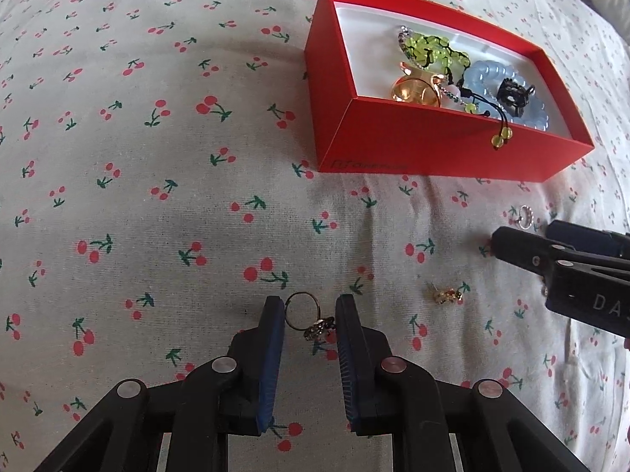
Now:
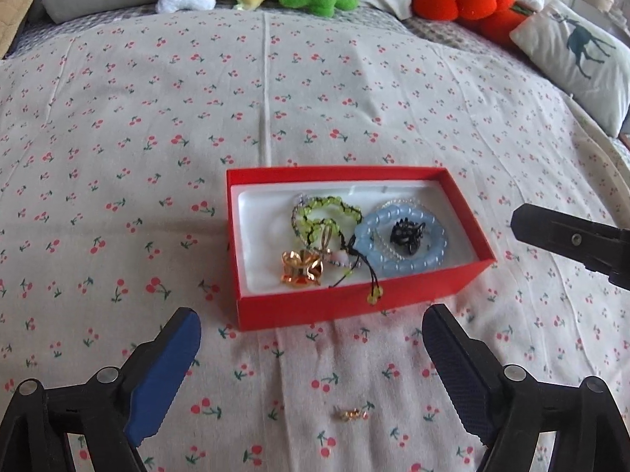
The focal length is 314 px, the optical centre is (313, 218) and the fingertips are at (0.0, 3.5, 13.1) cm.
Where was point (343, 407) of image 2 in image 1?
[438, 285]
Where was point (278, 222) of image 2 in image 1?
[378, 47]
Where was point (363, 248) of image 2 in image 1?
[477, 91]
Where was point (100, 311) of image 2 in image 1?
[126, 139]
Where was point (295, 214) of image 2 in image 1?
[403, 38]
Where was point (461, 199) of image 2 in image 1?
[558, 80]
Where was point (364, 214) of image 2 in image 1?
[472, 62]
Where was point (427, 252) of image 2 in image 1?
[532, 120]
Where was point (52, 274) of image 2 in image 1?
[67, 103]
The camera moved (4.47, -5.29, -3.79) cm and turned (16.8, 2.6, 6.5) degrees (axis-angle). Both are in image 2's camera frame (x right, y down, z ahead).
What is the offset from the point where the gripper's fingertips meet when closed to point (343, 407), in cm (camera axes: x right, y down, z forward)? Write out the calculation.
Same point in image 1: (438, 285)
Lens distortion: large, but it has little effect on this depth
With the camera's turn undone = (438, 285) rotated by (-16.8, -2.6, -6.5) degrees = (447, 372)
Parallax in x = 447 - 343 = 104 px
Pixels from centre = 447 - 313 = 134 px
Depth = (focal length * move right - pixels from centre * move ahead) / parallax = (314 * 4.47 - 134 * (-3.79)) / 104 = (1403.58 - (-507.86)) / 104 = 1911.44 / 104 = 18.4 cm
Right of the camera: about 2.0 cm
Down from the camera: about 12.7 cm
Offset = (right, down, depth) - fingertips = (2.0, 12.7, 18.4) - (0.0, 3.5, 13.1) = (2.0, 9.2, 5.3) cm
Between the fingers? no
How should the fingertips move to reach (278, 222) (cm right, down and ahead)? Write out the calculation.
Same point in image 1: (378, 47)
Lens distortion: too large to triangulate
Depth by eye: about 20.8 cm
Right of the camera = (x - centre x) * depth / focal length = (278 - 313) * 20.8 / 314 = -2.3 cm
Down from the camera = (y - centre y) * depth / focal length = (222 - 218) * 20.8 / 314 = 0.3 cm
Offset = (right, down, depth) - fingertips = (-2.3, 0.3, 20.8) - (0.0, 3.5, 13.1) = (-2.3, -3.2, 7.7) cm
Between the fingers? no
